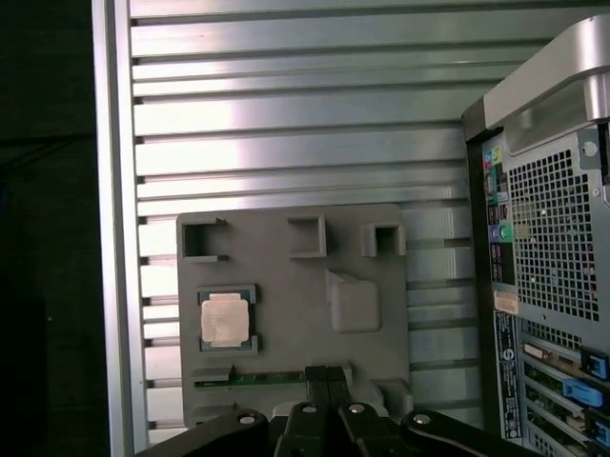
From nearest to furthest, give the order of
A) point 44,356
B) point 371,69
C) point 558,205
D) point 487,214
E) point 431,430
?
1. point 431,430
2. point 558,205
3. point 487,214
4. point 371,69
5. point 44,356

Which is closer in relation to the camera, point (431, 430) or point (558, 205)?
point (431, 430)

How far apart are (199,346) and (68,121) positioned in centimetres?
119.3

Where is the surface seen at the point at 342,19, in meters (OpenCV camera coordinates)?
(0.040, -0.216, 0.380)

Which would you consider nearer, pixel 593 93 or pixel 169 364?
pixel 593 93

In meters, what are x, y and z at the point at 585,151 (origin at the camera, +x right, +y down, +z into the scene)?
(0.173, -0.049, 0.229)

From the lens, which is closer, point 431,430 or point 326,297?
point 431,430

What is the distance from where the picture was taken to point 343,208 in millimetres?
369

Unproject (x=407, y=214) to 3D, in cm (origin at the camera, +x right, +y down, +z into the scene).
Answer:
(10.3, -1.7, 37.4)

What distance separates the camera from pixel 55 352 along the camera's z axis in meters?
1.186

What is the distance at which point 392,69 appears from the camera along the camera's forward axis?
37.9cm

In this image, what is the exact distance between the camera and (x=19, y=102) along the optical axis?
48.03 inches

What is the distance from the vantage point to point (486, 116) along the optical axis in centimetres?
32.0

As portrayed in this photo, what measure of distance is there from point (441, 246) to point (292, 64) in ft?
0.772

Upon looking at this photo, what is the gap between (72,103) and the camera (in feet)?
4.005

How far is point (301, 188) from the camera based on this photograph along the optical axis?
37.4 cm

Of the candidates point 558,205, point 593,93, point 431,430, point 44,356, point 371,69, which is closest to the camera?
point 431,430

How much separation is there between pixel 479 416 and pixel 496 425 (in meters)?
0.016

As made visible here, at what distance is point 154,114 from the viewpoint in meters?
0.374

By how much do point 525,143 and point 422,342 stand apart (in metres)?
0.202

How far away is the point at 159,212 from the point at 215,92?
0.132 meters

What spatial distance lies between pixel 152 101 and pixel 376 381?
35.3 centimetres

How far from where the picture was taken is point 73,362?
3.889ft
